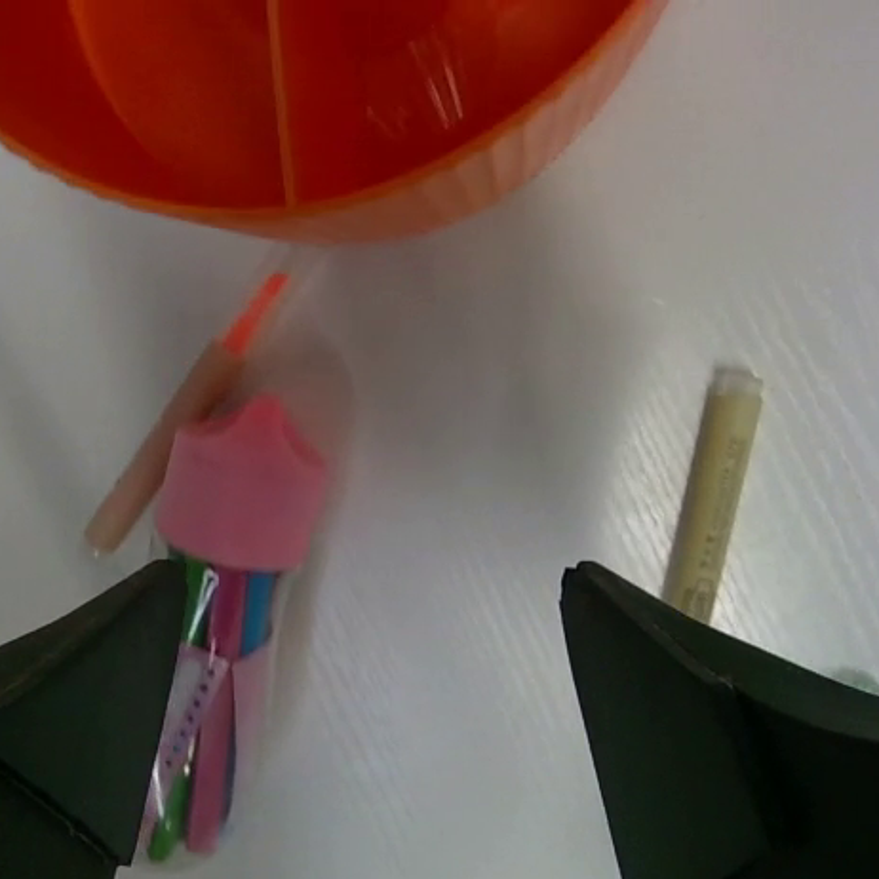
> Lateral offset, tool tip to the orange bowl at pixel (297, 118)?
Something like 12 mm left.
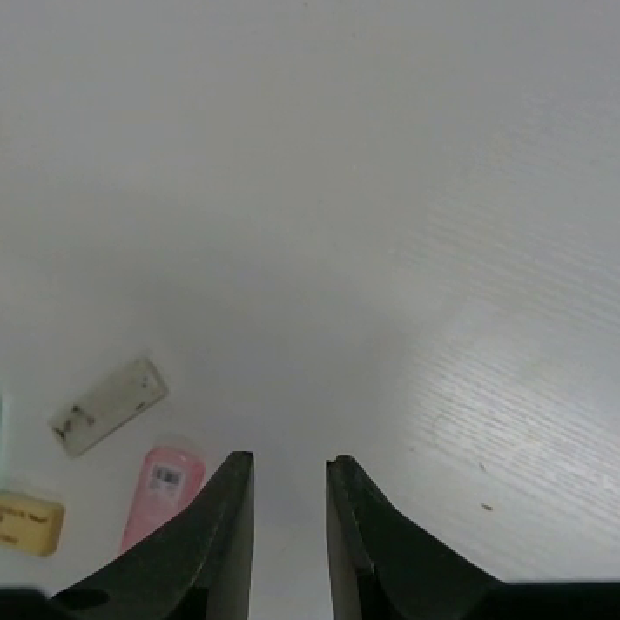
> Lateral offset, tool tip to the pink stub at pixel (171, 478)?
Something like 54 mm left.
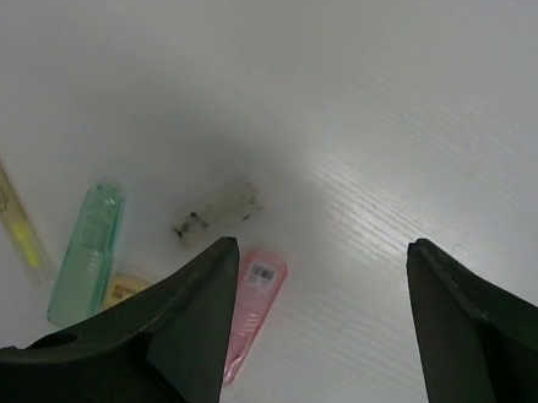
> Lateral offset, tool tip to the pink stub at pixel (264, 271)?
Something like 36 mm left.
